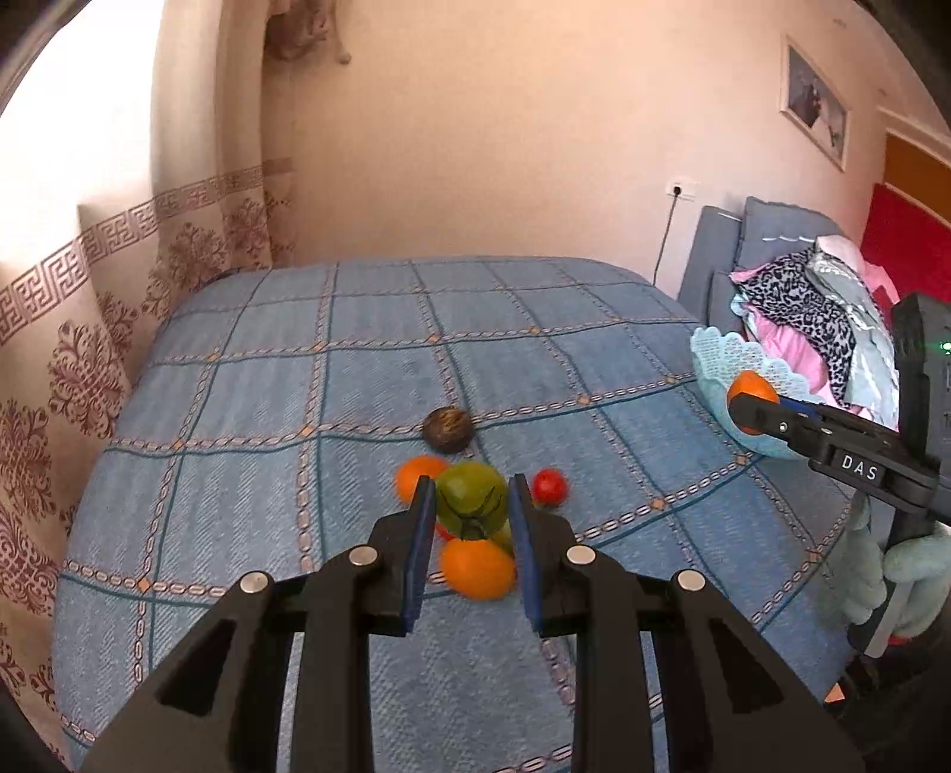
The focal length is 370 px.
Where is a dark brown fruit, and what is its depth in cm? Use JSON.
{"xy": [448, 428], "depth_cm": 27.4}
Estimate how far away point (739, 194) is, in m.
1.26
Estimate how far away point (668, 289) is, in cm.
155.9
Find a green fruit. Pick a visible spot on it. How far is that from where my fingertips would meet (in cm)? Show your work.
Where the fingertips would meet: pixel (471, 488), depth ≈ 13.1 cm
Green fruit: pixel (472, 499), depth ≈ 11.9 cm
Ahead = object depth - fingertip depth = 11.9 - 13.1 = -1.2 cm
Right of the fingertips ≈ 0.0 cm
Down from the fingertips ≈ 0.1 cm
Distance = √(ahead² + right² + down²) = √((-1.2)² + 0.0² + 0.1²) = 1.2 cm
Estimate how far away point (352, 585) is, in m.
0.07
